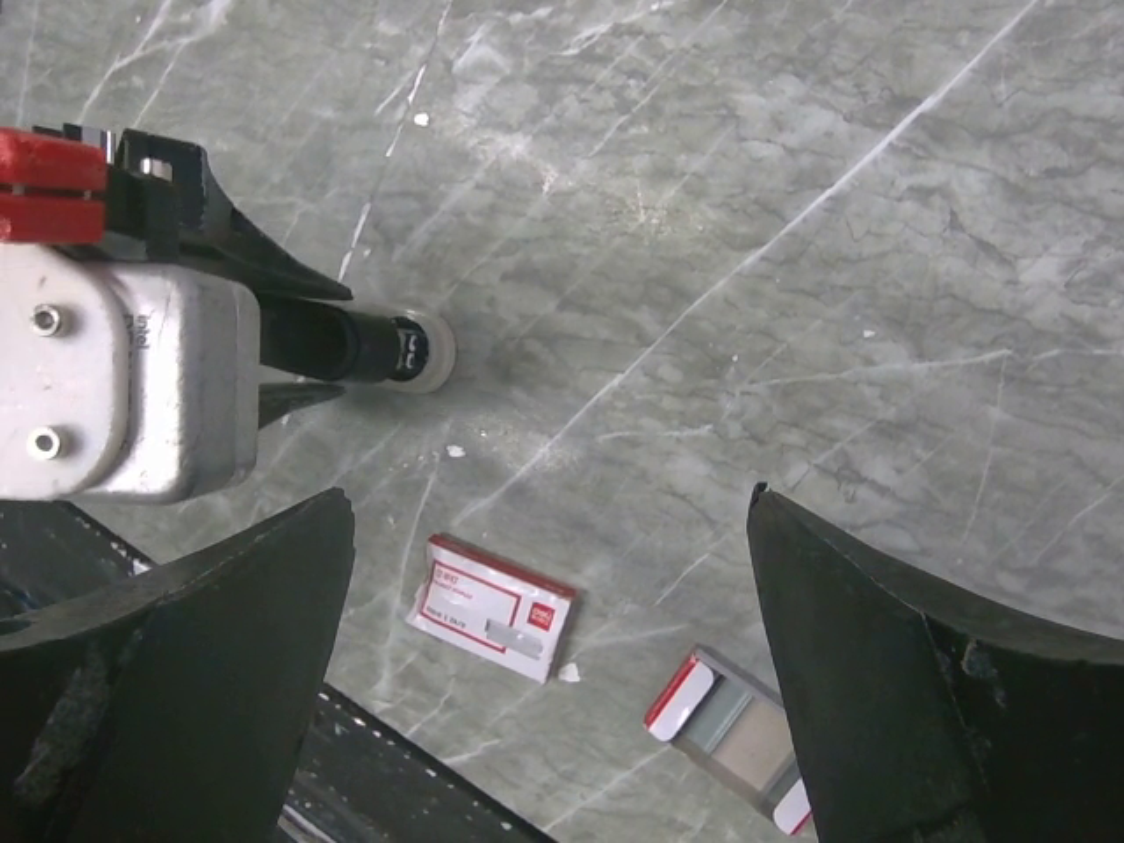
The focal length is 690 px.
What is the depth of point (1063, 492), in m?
0.236
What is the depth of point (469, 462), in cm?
29.9
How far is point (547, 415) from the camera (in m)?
0.287
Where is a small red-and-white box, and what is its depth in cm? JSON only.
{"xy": [482, 601], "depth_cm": 28.9}
